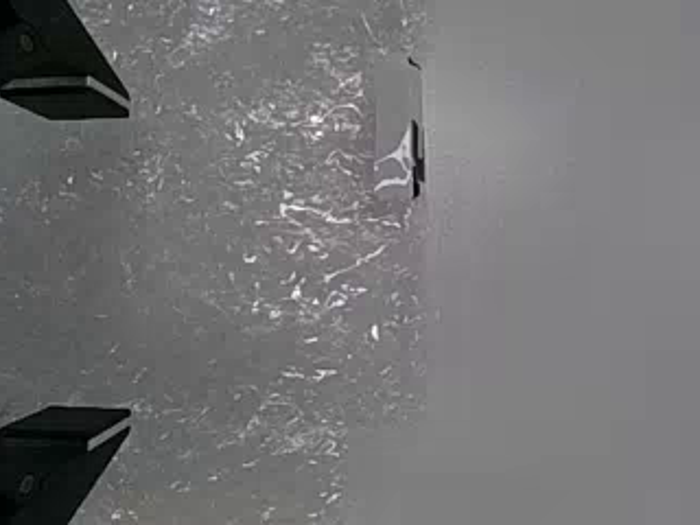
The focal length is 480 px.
Q1. Tell me the distance between the camera and pixel (482, 257). Reply in plain English.
A1. Roughly 8.5 inches.

Q2. How far does pixel (661, 250) lie from the point of view of this shot? Reply in plain English.
A2. Around 8.8 inches.

Q3. How far are pixel (467, 316) and pixel (672, 495) from each other? Reply in plain English.
A3. ~5.2 inches

Q4. How far away from the viewer does pixel (672, 495) sit? Reply in plain English.
A4. Looks like 8.9 inches.

Q5. distance from camera to pixel (467, 316)? Reply in plain English.
A5. Roughly 8.5 inches from the viewpoint.

Q6. Depth estimate for pixel (685, 488), please. Reply in plain English.
A6. Estimated at 8.9 inches.

Q7. What's the distance from my viewpoint to pixel (694, 410)? Reply in plain English.
A7. The camera is 8.9 inches from pixel (694, 410).

Q8. Please report the distance between the lens and pixel (642, 53). Reply in plain English.
A8. It's roughly 8.7 inches from the lens.

